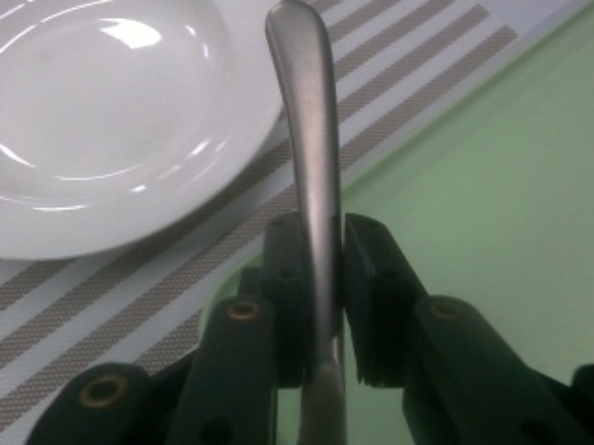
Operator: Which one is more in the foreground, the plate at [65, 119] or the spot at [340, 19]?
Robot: That would be the plate at [65, 119].
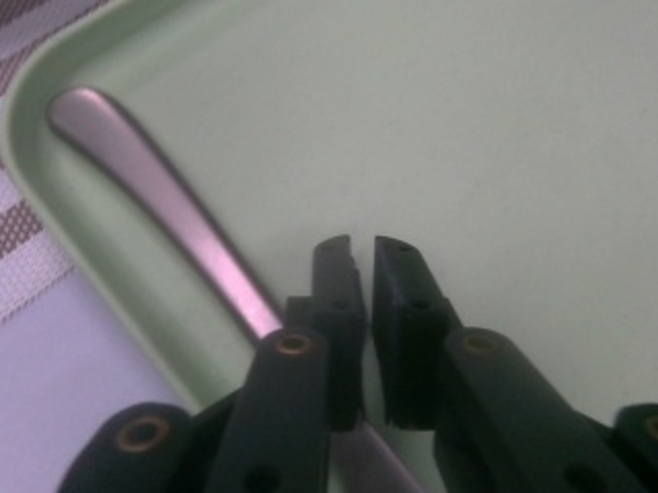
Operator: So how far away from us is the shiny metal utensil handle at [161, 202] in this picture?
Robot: Around 12.0 cm.
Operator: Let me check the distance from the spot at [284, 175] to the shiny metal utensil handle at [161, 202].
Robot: Best guess: 3.5 cm.
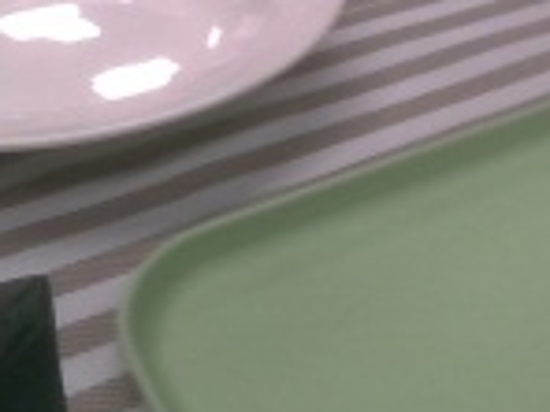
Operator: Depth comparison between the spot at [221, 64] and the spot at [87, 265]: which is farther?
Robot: That's the spot at [221, 64].
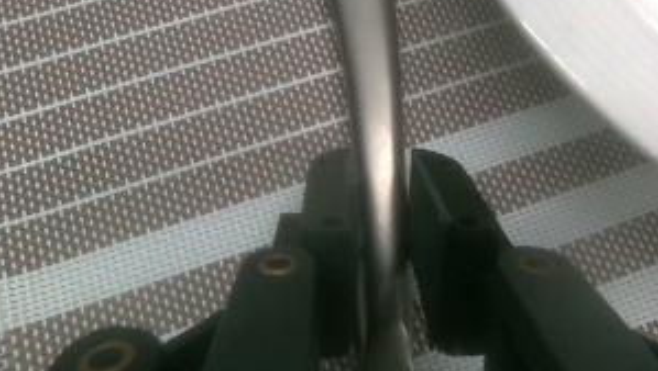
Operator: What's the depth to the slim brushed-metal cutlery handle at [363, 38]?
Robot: The camera is 10.4 cm from the slim brushed-metal cutlery handle at [363, 38].
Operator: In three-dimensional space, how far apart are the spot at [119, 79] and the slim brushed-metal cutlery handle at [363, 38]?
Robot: Around 6.1 cm, point to point.
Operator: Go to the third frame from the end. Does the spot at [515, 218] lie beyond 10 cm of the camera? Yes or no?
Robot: Yes.
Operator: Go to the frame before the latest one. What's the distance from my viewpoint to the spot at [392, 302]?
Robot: The spot at [392, 302] sits about 22.1 cm away.
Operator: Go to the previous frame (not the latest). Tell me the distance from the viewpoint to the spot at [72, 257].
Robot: Maybe 23.9 cm.
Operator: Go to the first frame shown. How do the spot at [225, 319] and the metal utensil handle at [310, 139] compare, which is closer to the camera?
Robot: It's the spot at [225, 319].
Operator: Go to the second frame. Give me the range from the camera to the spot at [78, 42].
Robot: About 12.5 cm.
